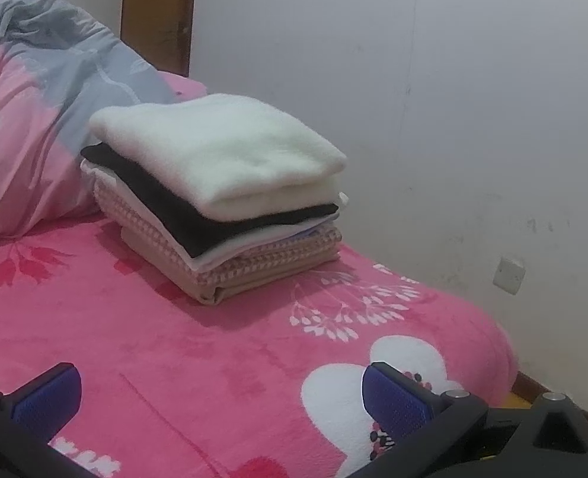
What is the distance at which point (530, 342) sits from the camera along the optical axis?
1137mm

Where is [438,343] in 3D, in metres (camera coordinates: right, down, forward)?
(0.171, 0.118, 0.490)

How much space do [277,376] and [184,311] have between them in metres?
0.15

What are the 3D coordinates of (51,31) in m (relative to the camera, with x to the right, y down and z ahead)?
(-0.450, -0.413, 0.697)

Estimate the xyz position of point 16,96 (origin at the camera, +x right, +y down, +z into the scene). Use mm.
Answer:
(-433, -237, 580)

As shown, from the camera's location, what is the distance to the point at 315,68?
1.53 metres

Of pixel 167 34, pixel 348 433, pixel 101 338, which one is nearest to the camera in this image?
pixel 348 433

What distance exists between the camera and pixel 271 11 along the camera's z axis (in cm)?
161.1

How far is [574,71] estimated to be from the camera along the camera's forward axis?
0.92 metres

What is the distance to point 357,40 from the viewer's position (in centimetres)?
137.6

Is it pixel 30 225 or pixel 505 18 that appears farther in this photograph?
pixel 505 18

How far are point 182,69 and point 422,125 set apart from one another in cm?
136.2

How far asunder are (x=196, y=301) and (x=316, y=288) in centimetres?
15.5

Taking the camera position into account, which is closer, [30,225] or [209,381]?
[209,381]

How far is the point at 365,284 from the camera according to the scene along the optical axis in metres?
0.60

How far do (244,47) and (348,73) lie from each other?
573 mm

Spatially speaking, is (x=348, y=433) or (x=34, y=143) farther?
(x=34, y=143)

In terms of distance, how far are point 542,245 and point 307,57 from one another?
1.02m

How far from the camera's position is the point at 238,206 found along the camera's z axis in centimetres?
43.6

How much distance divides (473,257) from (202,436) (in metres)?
1.11

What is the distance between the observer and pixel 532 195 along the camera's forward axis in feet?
3.53

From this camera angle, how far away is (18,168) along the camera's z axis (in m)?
0.56

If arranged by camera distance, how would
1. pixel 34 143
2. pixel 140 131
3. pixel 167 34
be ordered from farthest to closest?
pixel 167 34, pixel 34 143, pixel 140 131
